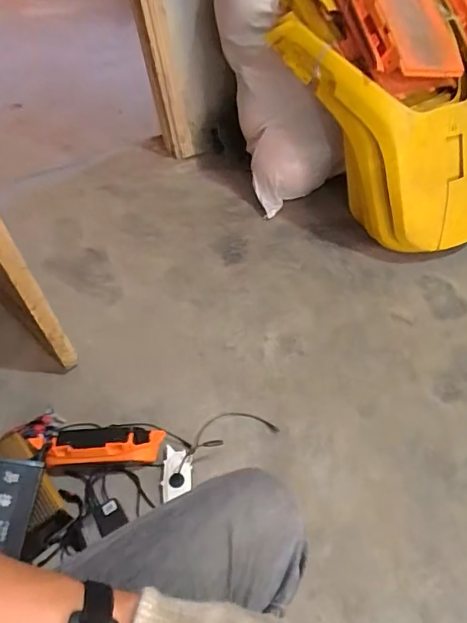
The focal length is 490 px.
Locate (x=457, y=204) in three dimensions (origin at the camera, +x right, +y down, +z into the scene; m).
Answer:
(0.550, -0.261, 1.190)

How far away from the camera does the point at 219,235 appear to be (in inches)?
60.00

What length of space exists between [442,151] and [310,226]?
413 mm

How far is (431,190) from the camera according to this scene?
118.0cm

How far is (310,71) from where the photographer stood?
1175 mm

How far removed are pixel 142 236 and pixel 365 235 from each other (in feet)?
2.29

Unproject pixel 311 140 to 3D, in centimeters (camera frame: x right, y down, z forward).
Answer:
(21.0, -45.4, 133.2)

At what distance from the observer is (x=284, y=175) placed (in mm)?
1447

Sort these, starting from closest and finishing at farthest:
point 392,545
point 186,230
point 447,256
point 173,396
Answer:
point 392,545, point 173,396, point 447,256, point 186,230

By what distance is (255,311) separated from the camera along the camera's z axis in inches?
49.56

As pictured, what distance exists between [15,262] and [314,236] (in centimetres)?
77.2

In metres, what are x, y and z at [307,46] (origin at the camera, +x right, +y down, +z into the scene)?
(0.170, -0.591, 1.135)

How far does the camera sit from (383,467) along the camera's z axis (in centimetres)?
89.8

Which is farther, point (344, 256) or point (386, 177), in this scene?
point (344, 256)

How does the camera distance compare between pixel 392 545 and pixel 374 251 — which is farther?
pixel 374 251

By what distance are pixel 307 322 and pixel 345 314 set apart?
0.10m

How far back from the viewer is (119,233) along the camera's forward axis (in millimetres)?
1633

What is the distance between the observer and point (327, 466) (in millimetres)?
912

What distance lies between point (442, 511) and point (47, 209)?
159.5 cm

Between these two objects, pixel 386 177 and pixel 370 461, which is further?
pixel 386 177

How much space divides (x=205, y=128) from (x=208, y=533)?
1534 mm

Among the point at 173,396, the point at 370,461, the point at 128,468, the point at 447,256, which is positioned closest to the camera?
the point at 370,461

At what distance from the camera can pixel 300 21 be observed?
3.710 ft
